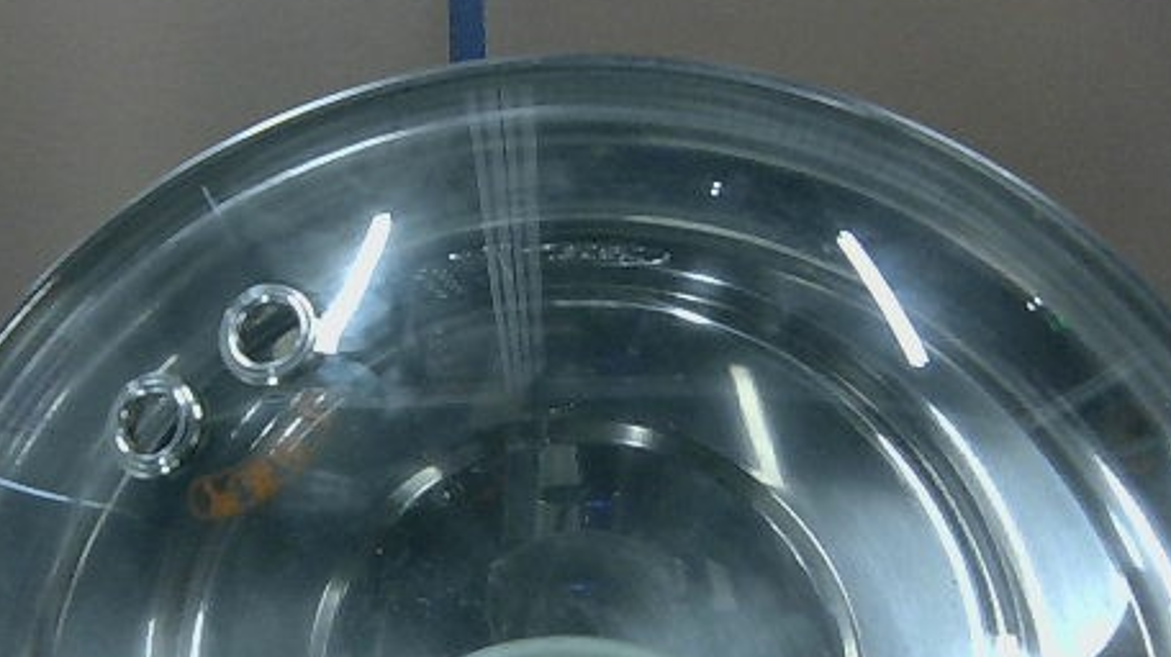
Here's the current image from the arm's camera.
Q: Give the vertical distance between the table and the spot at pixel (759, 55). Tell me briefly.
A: Its height is 0.000 m.
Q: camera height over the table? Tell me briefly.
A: The camera is at 0.332 m.
